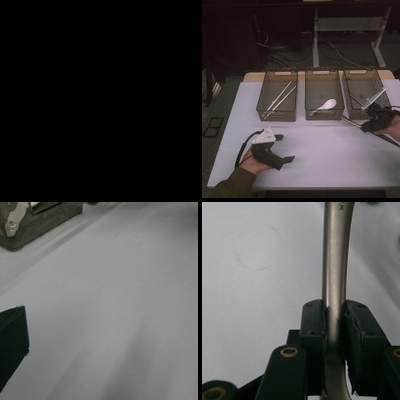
### Is the metal utensil handle at (335, 245) further back in the scene than pixel (242, 243)? True or false?
False.

### How far off is pixel (388, 275) from whoever took this picture (cm)? Digits only.
16.7

### Where along the depth axis is pixel (216, 376), counting from the camera (cm)? Digits only.
17.3

